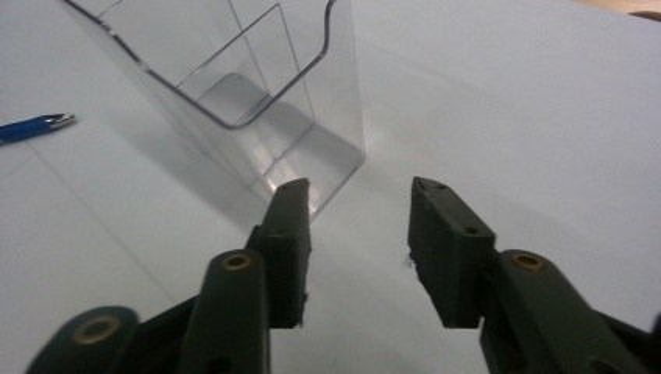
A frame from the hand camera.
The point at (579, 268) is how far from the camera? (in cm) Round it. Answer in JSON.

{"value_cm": 15}

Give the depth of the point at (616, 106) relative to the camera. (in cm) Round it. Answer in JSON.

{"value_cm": 19}

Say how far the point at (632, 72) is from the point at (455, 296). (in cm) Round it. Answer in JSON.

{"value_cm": 21}

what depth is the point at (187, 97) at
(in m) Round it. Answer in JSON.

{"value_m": 0.11}

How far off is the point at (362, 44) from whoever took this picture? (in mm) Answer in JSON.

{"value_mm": 240}

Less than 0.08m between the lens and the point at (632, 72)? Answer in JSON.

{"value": false}

